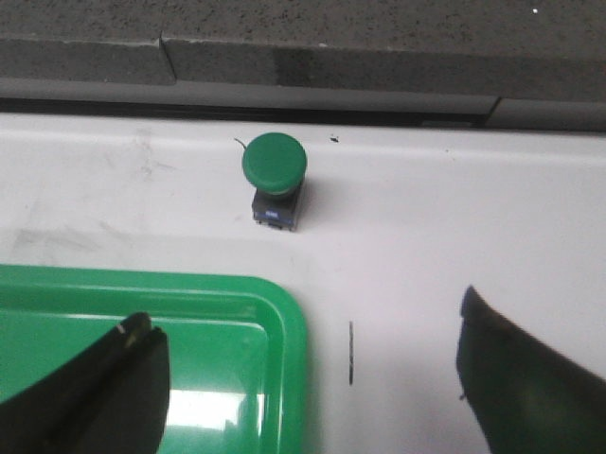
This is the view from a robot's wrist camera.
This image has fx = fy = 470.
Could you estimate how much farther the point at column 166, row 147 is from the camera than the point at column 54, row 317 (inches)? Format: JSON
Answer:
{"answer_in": 2.0}
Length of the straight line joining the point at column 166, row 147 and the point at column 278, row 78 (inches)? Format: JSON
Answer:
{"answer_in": 4.3}
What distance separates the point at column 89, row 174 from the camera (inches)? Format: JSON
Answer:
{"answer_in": 13.7}
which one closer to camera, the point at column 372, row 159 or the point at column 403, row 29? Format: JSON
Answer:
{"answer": "point at column 403, row 29"}
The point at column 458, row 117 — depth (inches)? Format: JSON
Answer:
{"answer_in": 14.4}
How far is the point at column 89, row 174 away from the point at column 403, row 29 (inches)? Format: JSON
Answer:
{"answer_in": 9.5}
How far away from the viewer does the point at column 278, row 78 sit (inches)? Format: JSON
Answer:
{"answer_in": 11.9}
